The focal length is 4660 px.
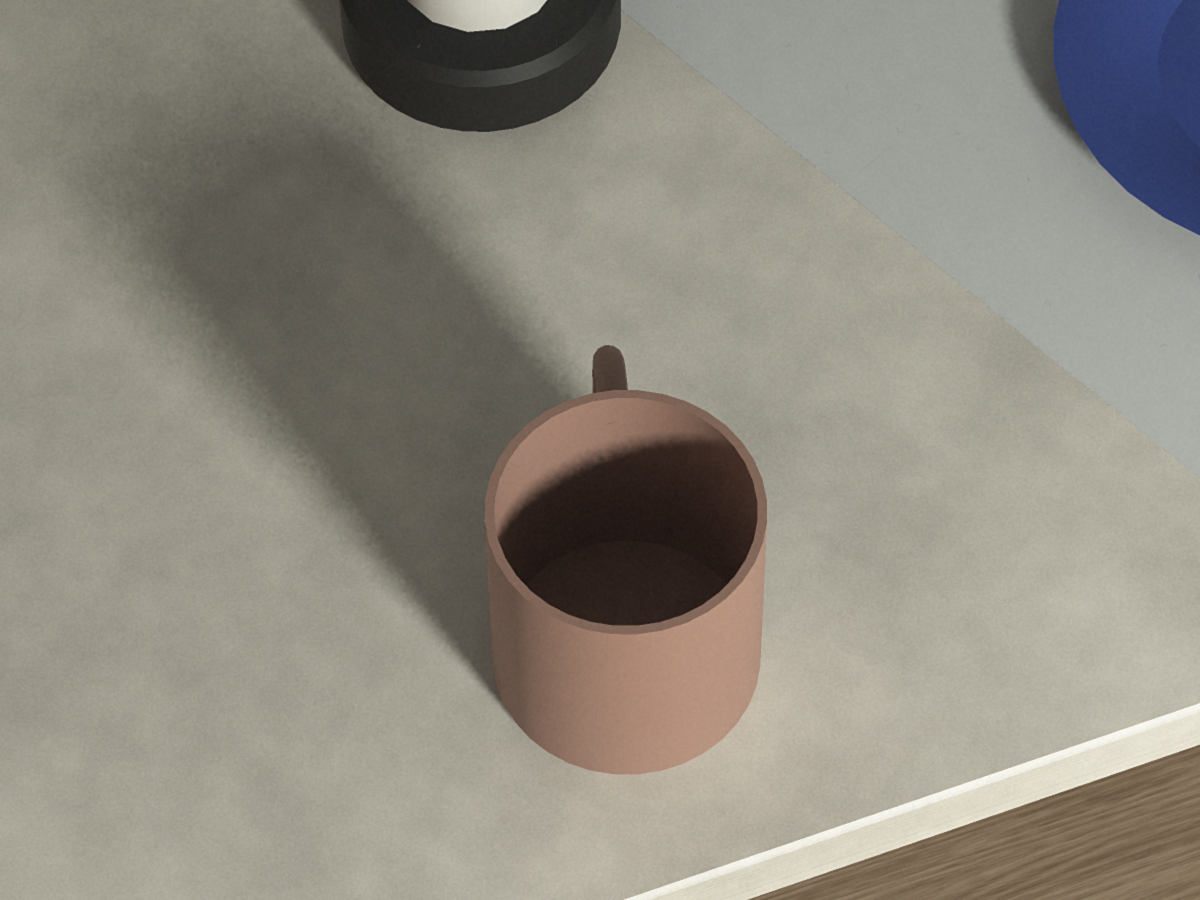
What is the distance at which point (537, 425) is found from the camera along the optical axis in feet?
4.79

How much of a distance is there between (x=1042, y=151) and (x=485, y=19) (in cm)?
20.0

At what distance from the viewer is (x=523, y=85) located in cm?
160.8

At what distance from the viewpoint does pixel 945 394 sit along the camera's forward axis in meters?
1.58

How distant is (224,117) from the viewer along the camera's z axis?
1637 millimetres

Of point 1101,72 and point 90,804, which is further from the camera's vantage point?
point 1101,72

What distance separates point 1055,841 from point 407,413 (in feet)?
3.26

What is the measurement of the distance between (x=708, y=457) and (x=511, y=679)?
0.10 meters

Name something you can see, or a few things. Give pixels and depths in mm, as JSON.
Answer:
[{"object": "mug", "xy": [626, 553], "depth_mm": 1541}]

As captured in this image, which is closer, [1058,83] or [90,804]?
[90,804]

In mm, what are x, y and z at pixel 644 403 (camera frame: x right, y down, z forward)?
(14, -15, 1468)

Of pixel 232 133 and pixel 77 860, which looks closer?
pixel 77 860

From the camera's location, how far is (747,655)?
1482 millimetres

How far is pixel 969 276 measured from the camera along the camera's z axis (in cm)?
160.0

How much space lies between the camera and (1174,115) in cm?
162.8

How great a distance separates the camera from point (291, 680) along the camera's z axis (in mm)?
1522

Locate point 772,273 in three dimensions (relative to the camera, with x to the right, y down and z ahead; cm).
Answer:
(5.9, -6.1, 160.2)

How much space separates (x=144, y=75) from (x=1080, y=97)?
32.9cm
